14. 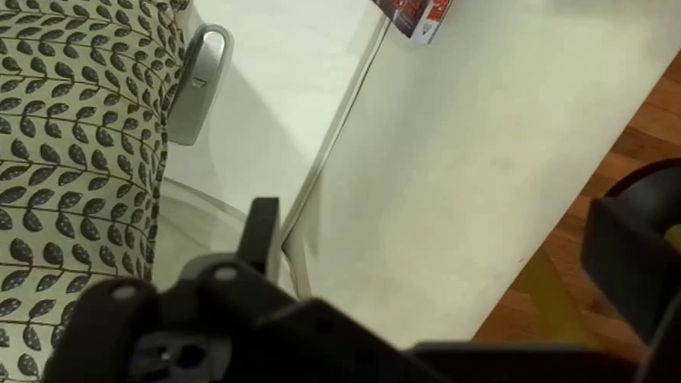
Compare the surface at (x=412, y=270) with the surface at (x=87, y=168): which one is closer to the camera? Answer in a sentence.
The surface at (x=87, y=168) sits closer.

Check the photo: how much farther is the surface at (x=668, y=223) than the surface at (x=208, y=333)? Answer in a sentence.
It's 1.288 metres farther away.

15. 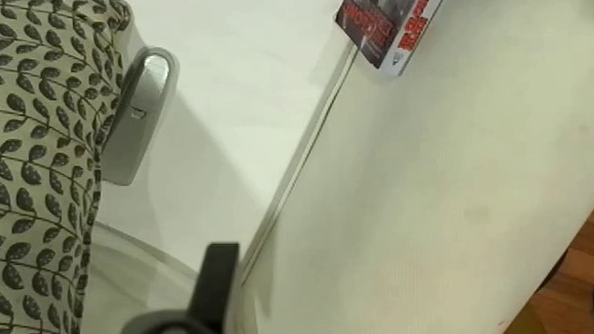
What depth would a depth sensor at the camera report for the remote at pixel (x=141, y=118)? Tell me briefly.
Depth: 0.743 metres.

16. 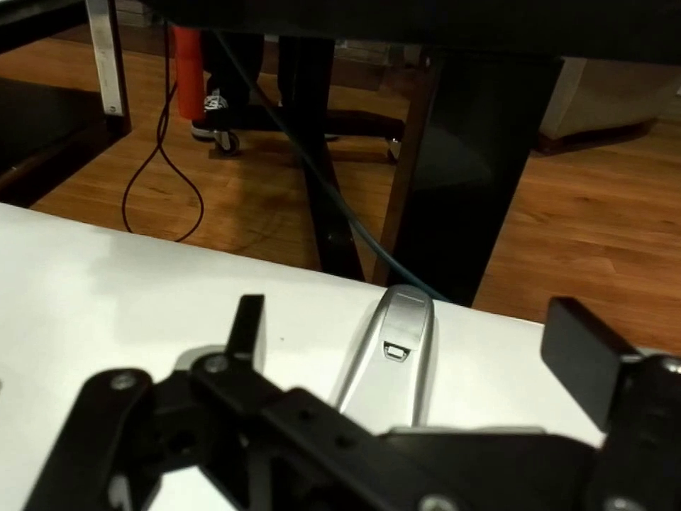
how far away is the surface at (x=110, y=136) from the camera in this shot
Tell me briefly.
Depth: 1.532 metres.

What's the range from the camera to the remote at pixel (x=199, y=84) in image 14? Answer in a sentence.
It's 0.682 metres away.

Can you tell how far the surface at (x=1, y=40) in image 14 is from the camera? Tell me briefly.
Looks like 0.496 metres.

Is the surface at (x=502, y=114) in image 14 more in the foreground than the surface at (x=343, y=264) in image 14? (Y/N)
Y

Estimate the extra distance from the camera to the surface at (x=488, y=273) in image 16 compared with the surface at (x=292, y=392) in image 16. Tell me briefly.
1.164 metres.

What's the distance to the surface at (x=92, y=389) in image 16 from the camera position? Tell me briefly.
0.102 metres.

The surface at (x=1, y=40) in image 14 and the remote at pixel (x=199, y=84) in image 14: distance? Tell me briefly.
Just about 0.229 metres.

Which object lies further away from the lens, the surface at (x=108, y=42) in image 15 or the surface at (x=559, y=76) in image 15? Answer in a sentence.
The surface at (x=108, y=42) in image 15 is farther.

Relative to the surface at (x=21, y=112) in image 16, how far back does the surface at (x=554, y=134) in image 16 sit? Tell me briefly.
0.434 metres behind.

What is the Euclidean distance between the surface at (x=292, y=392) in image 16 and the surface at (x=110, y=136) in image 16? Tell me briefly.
Around 1.637 metres, point to point.

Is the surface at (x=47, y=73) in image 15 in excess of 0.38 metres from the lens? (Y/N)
Y

